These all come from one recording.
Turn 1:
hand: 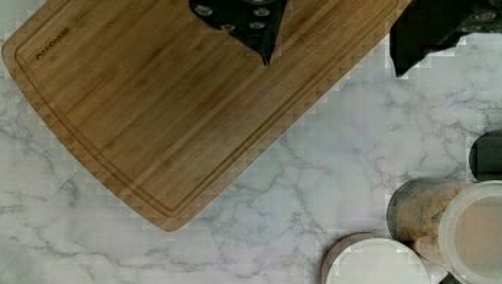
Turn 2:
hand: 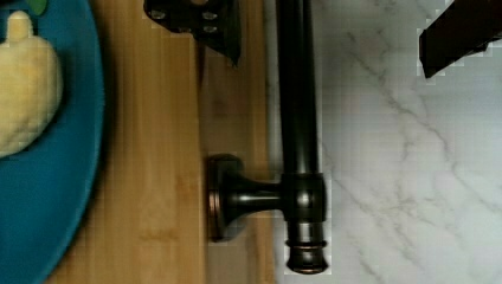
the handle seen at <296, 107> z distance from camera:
21.1 cm.
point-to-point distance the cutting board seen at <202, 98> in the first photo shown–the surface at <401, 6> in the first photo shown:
26.4 cm.
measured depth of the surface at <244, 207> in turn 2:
21.3 cm.
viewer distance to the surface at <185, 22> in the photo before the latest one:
52.5 cm.
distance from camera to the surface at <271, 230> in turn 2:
29.8 cm.
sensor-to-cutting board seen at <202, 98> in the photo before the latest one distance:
52.2 cm.
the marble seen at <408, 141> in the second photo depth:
27.5 cm.
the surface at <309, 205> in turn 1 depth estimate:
53.3 cm.
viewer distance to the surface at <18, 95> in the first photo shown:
52.3 cm.
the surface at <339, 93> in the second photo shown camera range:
29.3 cm.
